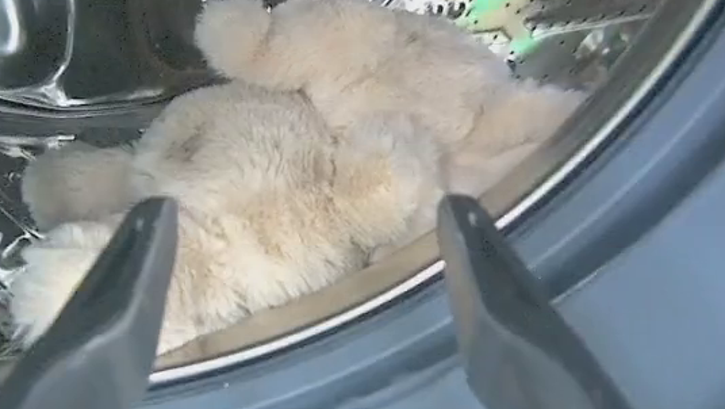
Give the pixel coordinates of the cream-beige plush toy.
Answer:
(298, 138)

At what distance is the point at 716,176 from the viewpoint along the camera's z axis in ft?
0.65

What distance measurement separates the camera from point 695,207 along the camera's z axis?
0.20 meters

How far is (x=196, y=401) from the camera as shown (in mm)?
219

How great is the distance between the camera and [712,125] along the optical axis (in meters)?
0.20
